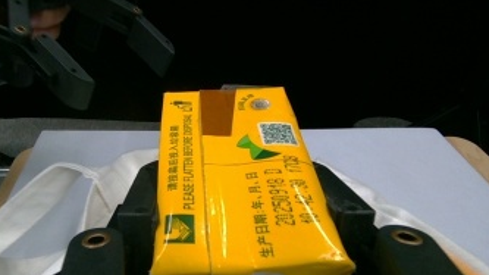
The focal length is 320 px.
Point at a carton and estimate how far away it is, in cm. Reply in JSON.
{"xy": [250, 272], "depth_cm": 6.0}
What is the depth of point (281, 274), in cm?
6.1
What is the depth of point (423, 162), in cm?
37.0
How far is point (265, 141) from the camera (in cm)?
8.4
